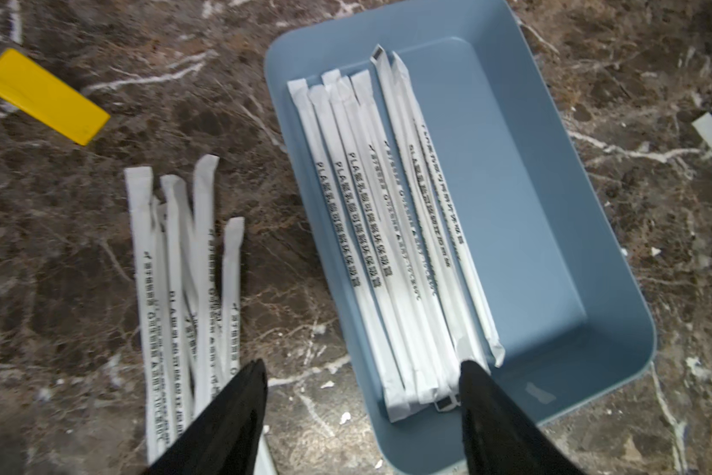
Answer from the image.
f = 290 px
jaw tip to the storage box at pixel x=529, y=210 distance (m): 0.199
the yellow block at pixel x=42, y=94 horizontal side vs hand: left
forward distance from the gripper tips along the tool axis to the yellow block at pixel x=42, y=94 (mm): 145
